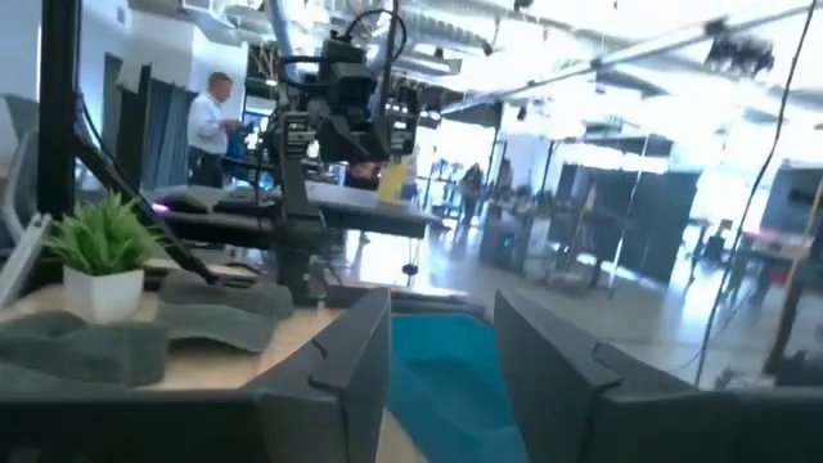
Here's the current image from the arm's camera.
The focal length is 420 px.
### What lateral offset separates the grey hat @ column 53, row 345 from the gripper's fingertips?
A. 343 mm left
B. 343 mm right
A

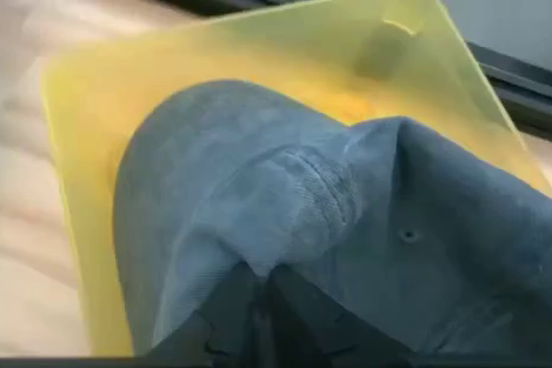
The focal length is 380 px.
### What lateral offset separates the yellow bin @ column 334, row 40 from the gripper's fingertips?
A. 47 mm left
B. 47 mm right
B

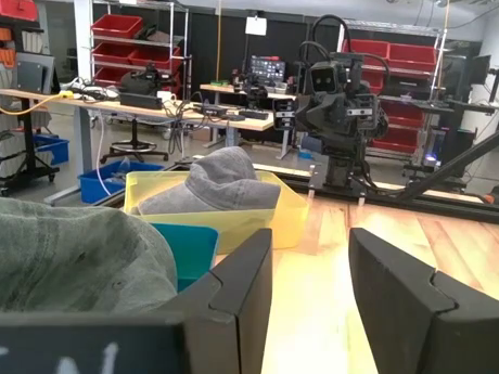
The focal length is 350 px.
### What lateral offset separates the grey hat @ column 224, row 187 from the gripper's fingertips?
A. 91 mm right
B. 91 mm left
B

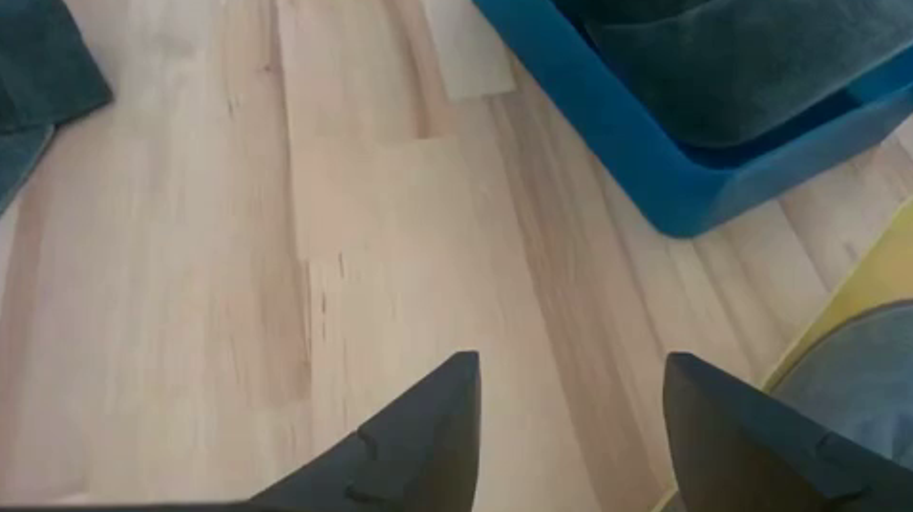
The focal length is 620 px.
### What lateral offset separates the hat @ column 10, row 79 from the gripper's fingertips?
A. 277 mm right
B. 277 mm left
B

